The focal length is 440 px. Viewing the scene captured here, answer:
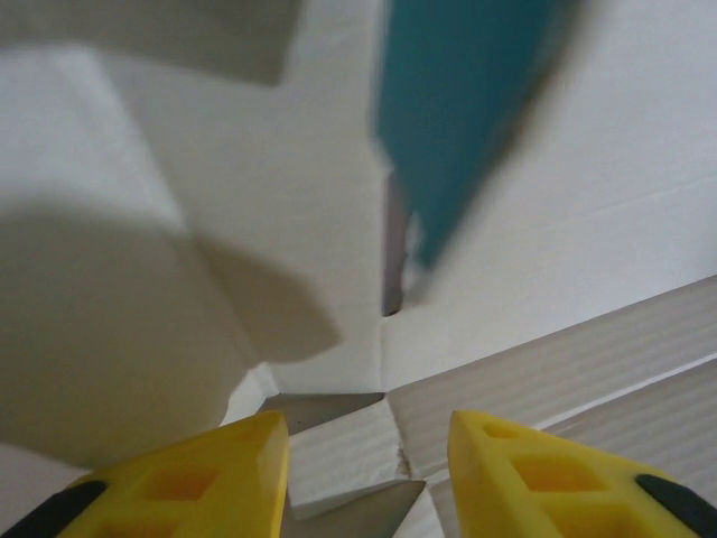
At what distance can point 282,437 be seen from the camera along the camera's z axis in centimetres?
9.0

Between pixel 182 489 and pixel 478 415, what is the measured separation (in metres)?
0.055

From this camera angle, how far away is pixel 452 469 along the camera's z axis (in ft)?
0.297

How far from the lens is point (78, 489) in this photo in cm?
6.2

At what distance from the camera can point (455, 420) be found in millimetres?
87

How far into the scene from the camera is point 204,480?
7.0 cm

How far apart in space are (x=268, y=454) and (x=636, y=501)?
0.058 metres

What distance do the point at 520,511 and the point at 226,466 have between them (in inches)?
1.69

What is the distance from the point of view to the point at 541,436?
76 millimetres

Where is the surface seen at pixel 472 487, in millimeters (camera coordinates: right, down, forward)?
(20, 38, 76)

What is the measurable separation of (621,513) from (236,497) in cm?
5.2

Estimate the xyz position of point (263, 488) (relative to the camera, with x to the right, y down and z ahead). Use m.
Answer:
(-0.017, 0.039, 0.077)

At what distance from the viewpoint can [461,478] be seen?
8.3 cm

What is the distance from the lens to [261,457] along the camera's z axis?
2.98 inches

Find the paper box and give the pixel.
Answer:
(336, 454)
